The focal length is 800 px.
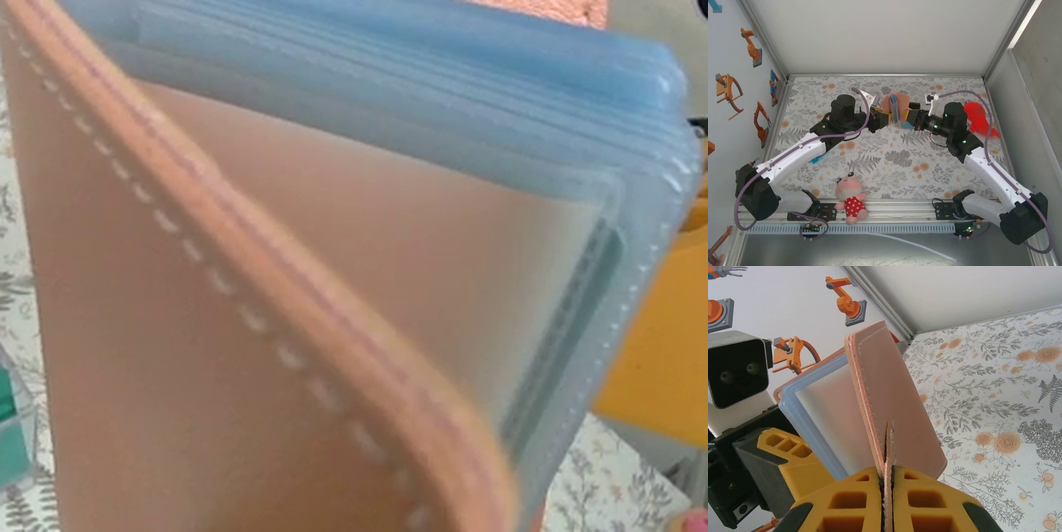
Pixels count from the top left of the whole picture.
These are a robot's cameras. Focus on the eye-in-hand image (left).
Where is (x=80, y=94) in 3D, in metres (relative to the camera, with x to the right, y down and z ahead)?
(-0.023, -0.014, 0.064)

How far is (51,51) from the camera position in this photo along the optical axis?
0.217 feet

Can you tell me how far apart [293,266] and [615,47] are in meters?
0.041

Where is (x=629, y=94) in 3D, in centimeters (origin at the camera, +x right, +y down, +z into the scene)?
(2.4, -1.5, 7.5)

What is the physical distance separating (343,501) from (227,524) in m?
0.022

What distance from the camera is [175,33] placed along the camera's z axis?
0.253 ft

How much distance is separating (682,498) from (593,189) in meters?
0.679

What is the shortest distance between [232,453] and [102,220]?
0.079 ft

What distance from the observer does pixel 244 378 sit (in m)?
0.059

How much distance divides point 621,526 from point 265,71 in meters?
0.604

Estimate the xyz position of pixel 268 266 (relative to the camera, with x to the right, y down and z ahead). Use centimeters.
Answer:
(-0.6, 0.0, 5.3)

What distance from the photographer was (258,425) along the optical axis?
60 mm

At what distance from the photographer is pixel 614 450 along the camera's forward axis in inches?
26.23

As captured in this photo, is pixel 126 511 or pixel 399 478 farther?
pixel 126 511

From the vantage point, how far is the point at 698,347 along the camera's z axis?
115 mm

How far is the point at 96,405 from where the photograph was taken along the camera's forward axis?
89mm

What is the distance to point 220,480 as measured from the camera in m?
0.069

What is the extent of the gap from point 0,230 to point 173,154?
18.35 inches

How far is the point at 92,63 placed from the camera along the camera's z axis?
0.212 feet
